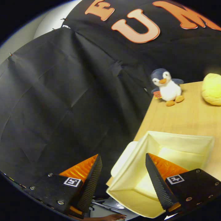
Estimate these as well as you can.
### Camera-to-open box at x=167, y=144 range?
9.9 inches

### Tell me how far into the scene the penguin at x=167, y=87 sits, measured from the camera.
16.5 inches

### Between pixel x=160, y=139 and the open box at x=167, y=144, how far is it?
1.5 inches

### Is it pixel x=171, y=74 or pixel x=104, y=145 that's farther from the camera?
pixel x=104, y=145

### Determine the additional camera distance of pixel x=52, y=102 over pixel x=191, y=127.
12.2 inches

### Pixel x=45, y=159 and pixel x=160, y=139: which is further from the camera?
pixel x=45, y=159

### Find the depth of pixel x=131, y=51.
25.2 inches

